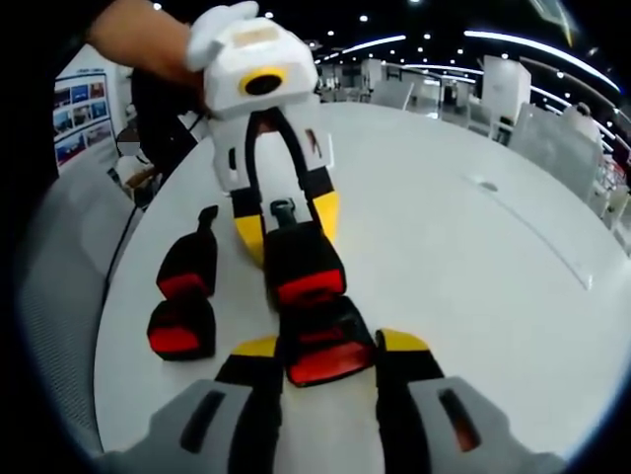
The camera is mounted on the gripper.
- depth at the spot at pixel (237, 319): 13.9 cm
- depth at the spot at pixel (310, 356): 9.4 cm
- depth at the spot at pixel (199, 276): 13.9 cm
- depth at the spot at pixel (391, 197): 25.0 cm
- depth at the spot at pixel (172, 348): 9.7 cm
